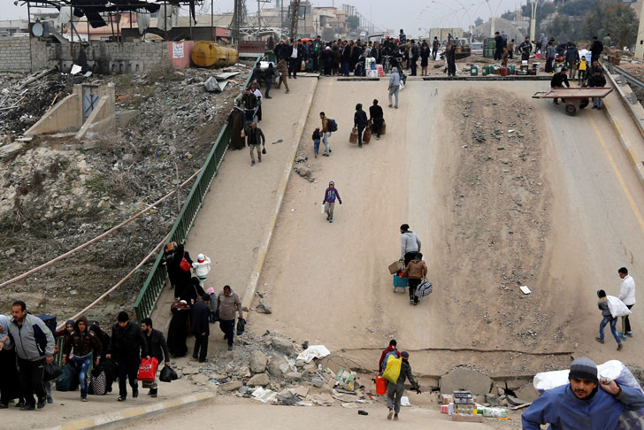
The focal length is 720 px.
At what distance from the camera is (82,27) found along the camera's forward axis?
63379 mm

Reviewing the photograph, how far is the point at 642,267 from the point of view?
49.7 ft

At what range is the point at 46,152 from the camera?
21.3 m

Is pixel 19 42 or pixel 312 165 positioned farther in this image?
pixel 19 42

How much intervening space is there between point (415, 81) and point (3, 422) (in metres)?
21.2

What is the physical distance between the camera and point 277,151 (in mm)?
19963

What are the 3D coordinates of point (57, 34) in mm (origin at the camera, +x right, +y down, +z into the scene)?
(-11194, -7623, 29409)

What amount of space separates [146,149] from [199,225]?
6.23 meters

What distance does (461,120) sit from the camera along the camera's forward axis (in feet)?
71.7

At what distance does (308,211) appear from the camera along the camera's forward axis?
1722cm

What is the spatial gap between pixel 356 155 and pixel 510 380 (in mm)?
8923

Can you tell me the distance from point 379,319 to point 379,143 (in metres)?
8.04

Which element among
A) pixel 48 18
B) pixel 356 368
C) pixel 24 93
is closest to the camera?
pixel 356 368

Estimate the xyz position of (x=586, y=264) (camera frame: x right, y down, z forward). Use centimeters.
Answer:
(540, 103, 1526)

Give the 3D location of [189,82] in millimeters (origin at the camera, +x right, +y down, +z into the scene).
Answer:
(-4715, -4713, 25191)

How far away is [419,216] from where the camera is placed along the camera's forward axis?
17087mm

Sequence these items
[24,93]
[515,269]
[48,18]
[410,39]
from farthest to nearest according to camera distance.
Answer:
[48,18] → [410,39] → [24,93] → [515,269]

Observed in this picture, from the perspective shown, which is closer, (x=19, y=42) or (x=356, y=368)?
(x=356, y=368)

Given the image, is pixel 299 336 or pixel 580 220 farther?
pixel 580 220

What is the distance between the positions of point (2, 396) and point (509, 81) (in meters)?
21.2

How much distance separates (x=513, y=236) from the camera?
16.4 m

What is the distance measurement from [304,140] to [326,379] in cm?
1017

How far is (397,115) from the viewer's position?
2260cm
